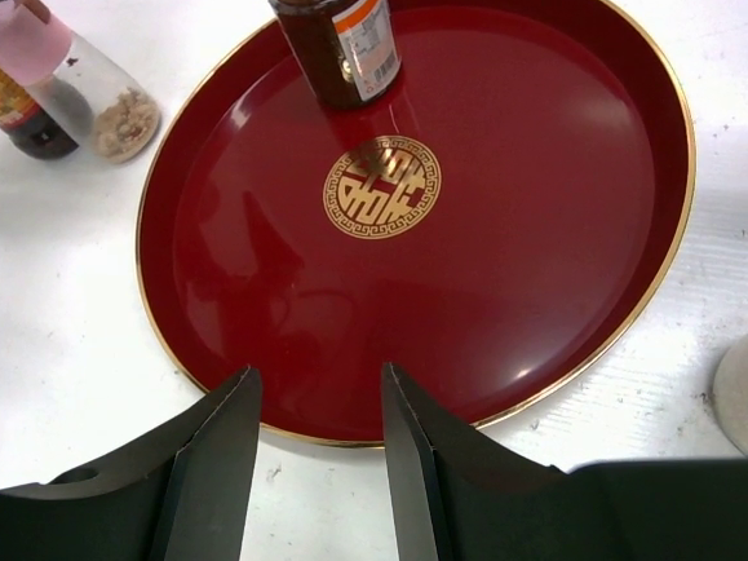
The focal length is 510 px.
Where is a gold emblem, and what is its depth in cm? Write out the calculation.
Pixel: (381, 189)
Edge pixels: (328, 215), (435, 161)
Size in the image = √((435 - 328)² + (215 - 161)²) = 120 px
Physical size ≈ 6.9 cm
Depth = focal length × physical size / size in the image = 510 × 6.9 / 120 = 29.3 cm
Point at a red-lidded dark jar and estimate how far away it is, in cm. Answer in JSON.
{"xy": [341, 40], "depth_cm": 27.4}
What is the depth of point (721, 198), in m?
0.24
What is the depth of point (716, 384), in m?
0.20
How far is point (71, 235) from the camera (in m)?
0.37
